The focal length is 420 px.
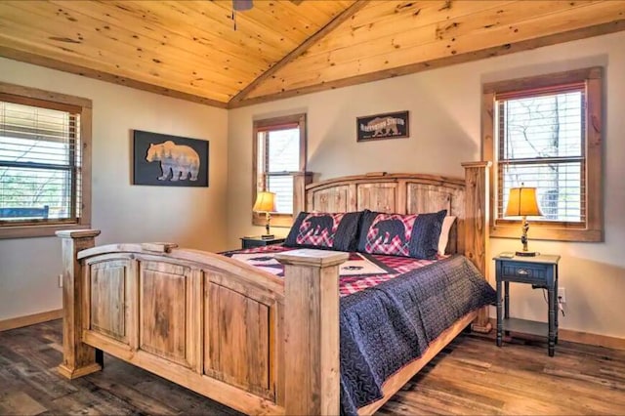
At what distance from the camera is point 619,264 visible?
10.5ft

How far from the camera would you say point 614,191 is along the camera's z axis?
319 centimetres

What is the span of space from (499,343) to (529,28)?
2.54m

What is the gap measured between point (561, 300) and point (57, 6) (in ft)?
15.3

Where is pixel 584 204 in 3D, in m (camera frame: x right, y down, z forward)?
(2.14, -0.03, 3.31)

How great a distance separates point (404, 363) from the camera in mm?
2213

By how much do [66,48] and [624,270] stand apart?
4999 millimetres

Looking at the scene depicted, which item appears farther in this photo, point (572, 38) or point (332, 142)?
point (332, 142)

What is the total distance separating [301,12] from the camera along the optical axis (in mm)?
4086

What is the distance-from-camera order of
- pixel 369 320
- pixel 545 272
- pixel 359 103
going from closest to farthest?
pixel 369 320, pixel 545 272, pixel 359 103

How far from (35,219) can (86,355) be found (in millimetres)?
1756

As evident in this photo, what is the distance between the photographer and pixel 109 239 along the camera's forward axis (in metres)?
4.41

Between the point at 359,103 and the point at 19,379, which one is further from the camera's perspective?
the point at 359,103

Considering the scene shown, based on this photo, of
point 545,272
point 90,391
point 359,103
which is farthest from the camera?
point 359,103

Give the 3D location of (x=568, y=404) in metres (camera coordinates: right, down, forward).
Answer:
(1.42, 1.09, 2.33)

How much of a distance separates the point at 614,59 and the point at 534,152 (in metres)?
0.86

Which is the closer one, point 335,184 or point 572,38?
point 572,38

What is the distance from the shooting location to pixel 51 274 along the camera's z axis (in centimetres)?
399

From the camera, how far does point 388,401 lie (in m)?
2.36

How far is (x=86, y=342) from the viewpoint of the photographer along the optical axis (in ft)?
9.10

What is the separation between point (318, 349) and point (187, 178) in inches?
155

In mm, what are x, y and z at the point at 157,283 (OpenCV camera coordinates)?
(-896, 438, 2434)

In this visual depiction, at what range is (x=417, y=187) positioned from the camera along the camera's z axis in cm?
404
